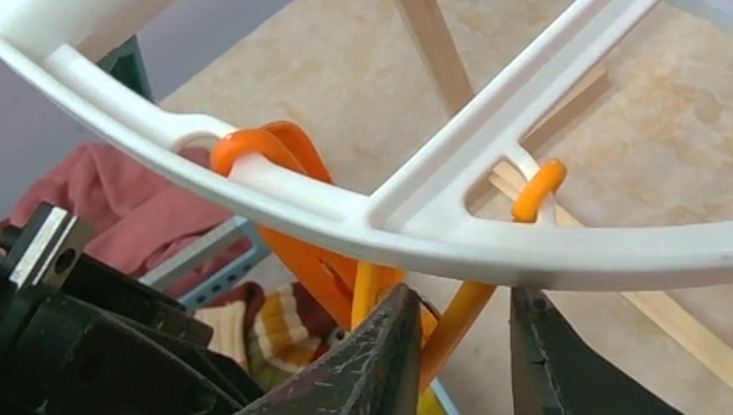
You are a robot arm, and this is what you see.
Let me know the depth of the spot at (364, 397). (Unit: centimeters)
Looks like 9.0 cm.
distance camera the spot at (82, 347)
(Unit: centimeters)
Close to 16.1 cm.
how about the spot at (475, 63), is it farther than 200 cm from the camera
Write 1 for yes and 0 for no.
0
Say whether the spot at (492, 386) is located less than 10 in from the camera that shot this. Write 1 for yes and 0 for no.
0
